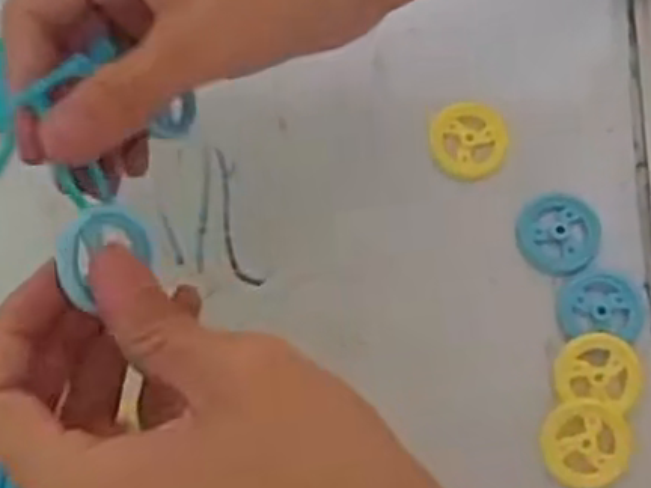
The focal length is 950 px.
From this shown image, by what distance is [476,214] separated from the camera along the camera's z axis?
36.4 cm

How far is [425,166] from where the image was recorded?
36.7 cm

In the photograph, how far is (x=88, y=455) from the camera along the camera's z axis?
0.740ft

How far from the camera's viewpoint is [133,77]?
0.875 ft

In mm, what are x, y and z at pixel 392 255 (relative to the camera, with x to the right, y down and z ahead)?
(26, 4, 362)

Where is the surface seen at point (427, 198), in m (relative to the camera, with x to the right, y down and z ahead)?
(0.040, -0.018, 0.366)

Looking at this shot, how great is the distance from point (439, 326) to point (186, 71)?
143mm

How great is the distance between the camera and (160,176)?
13.81 inches

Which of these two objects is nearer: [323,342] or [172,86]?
[172,86]

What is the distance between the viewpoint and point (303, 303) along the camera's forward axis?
35.6 cm

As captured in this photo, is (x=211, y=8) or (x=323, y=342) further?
(x=323, y=342)

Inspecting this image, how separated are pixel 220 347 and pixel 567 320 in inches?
5.80

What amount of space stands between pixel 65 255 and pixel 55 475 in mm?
59

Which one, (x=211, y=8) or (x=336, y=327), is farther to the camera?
(x=336, y=327)

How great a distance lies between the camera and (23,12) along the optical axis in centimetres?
27.4

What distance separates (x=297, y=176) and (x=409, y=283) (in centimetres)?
5.9

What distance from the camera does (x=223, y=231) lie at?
0.355m

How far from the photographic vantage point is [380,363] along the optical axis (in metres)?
0.353

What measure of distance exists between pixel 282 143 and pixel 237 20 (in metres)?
0.091

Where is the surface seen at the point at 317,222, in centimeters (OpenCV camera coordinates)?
(-0.3, -0.8, 36.2)

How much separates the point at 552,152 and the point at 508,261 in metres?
0.047
